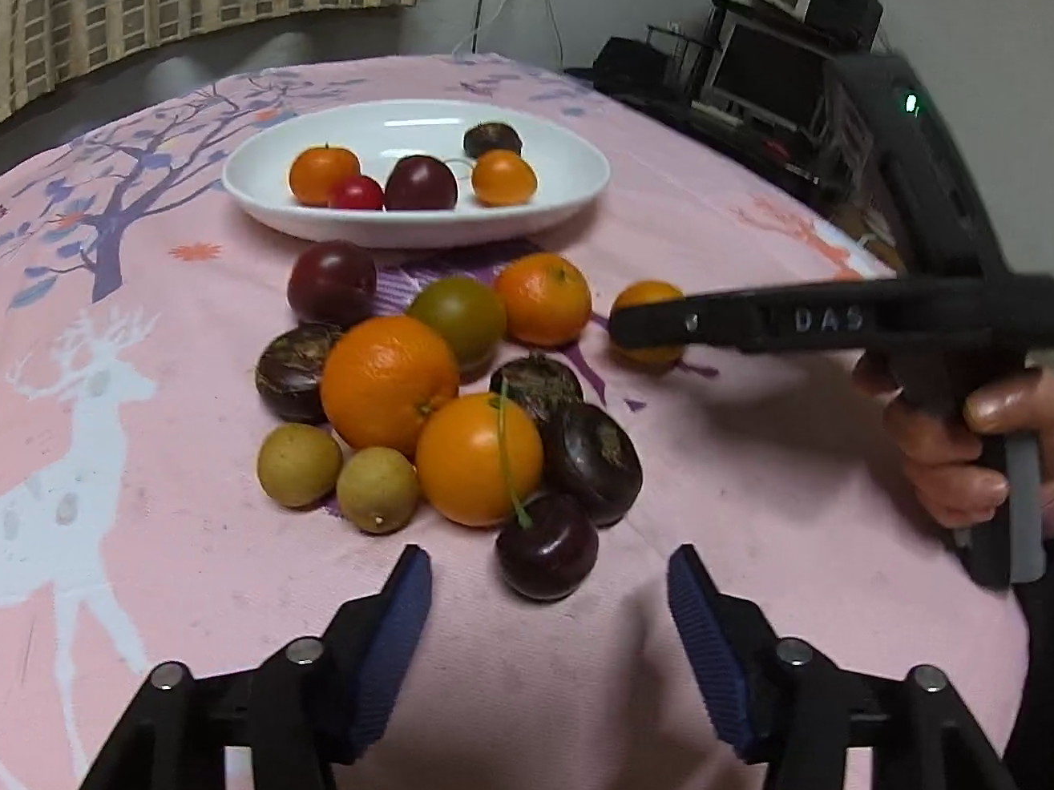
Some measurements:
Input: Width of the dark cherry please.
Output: 2.9 cm.
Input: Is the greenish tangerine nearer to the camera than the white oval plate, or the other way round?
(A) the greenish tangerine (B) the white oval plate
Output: A
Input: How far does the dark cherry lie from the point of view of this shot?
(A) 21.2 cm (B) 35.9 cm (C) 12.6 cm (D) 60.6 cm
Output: C
